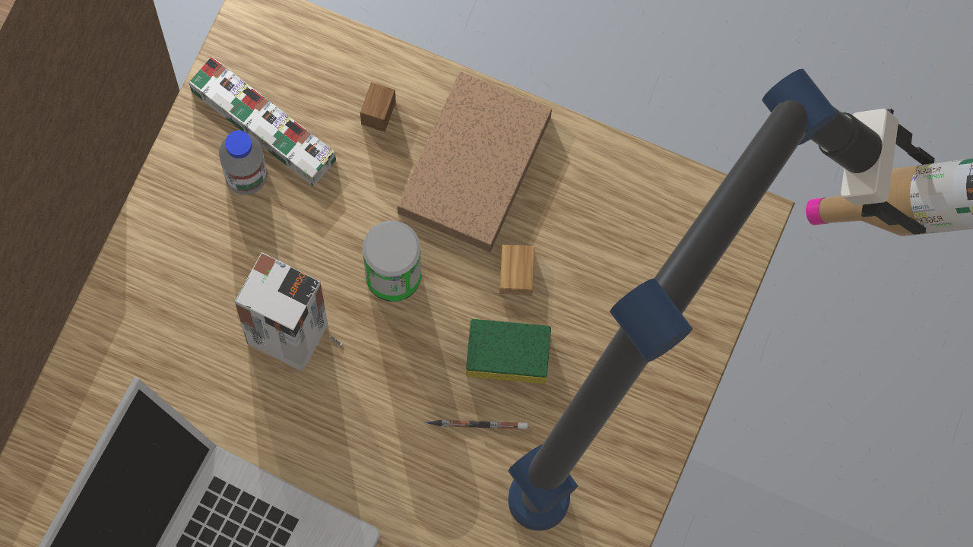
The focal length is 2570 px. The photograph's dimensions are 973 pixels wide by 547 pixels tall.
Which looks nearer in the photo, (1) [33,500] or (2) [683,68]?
(1) [33,500]

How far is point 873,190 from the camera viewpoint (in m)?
2.703

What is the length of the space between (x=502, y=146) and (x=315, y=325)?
1.053 ft

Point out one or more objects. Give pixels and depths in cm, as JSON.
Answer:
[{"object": "block", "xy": [378, 106], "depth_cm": 305.5}]

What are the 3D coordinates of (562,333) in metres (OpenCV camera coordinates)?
(0.089, 0.071, 3.030)

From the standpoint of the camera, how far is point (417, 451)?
2.990 m

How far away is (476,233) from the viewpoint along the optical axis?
3028 mm

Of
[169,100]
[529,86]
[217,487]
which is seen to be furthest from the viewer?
[529,86]

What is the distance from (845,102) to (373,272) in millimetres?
1273

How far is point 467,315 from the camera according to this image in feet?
9.955

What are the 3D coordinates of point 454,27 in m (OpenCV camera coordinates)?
(-0.049, -0.383, 3.997)

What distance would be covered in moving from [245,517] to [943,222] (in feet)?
2.818

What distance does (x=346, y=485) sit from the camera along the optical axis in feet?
9.768

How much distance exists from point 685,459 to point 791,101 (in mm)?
547

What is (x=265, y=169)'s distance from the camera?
3.051m

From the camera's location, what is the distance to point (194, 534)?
2.946 metres

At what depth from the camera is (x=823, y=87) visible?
3980 mm

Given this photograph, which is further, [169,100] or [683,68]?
[683,68]
